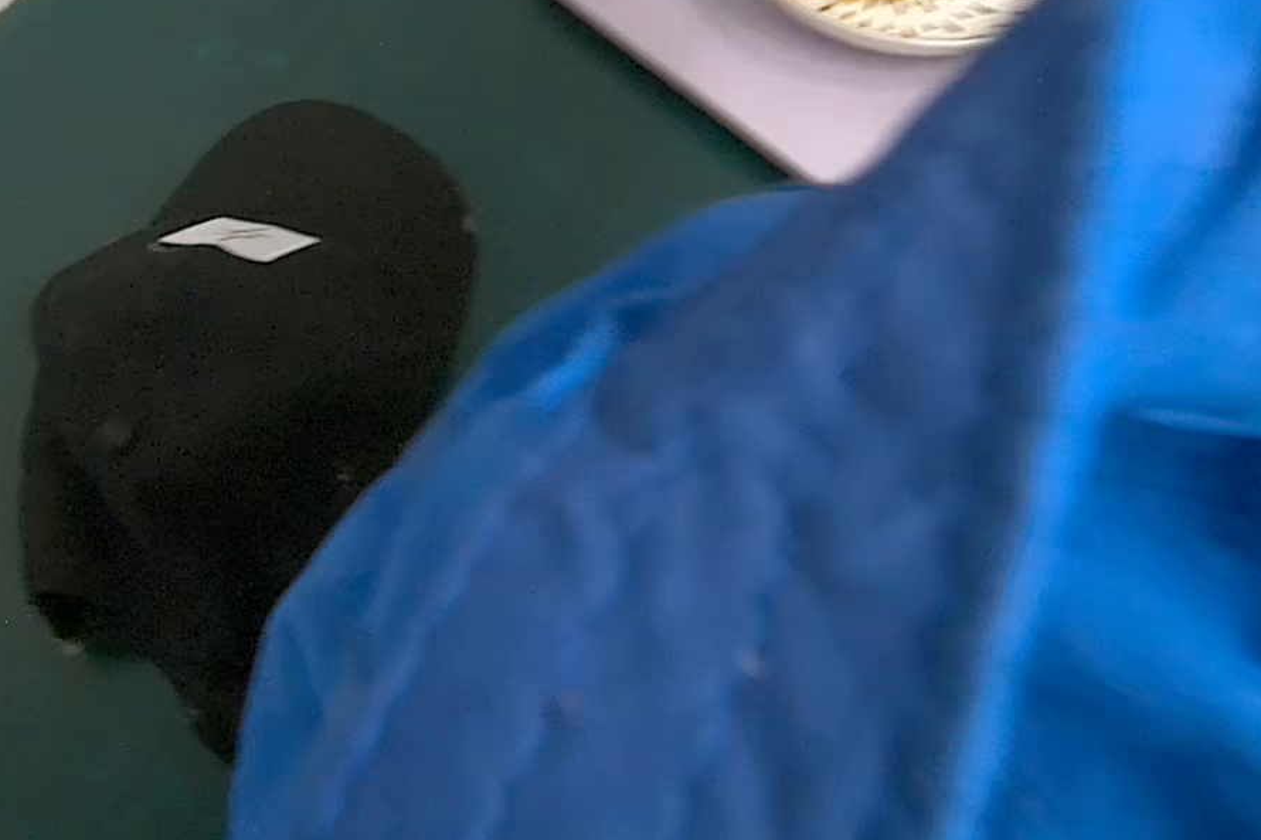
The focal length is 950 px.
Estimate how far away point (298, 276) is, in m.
0.375
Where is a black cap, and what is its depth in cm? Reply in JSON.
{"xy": [247, 342], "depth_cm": 35.3}
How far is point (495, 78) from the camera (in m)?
0.532
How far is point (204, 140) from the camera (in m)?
0.513
